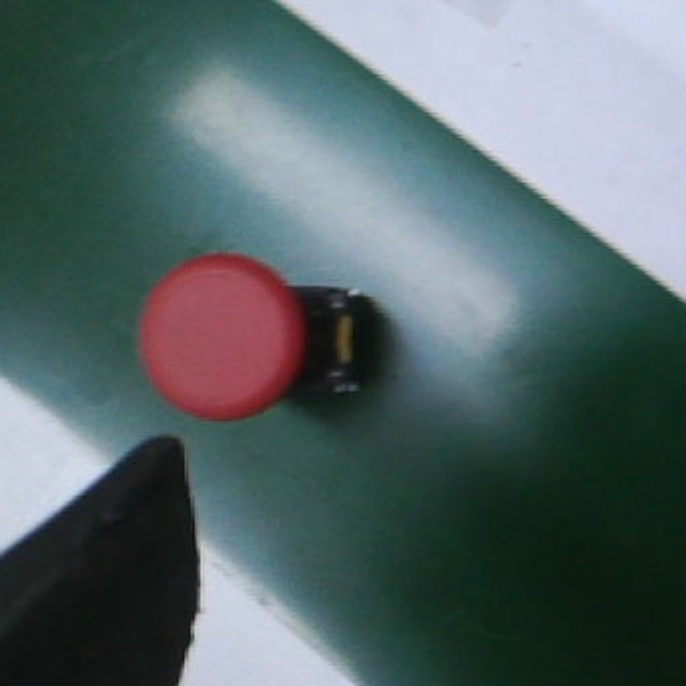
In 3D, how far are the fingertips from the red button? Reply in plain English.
Straight-line range from the fingertips to the red button: 3.8 inches.
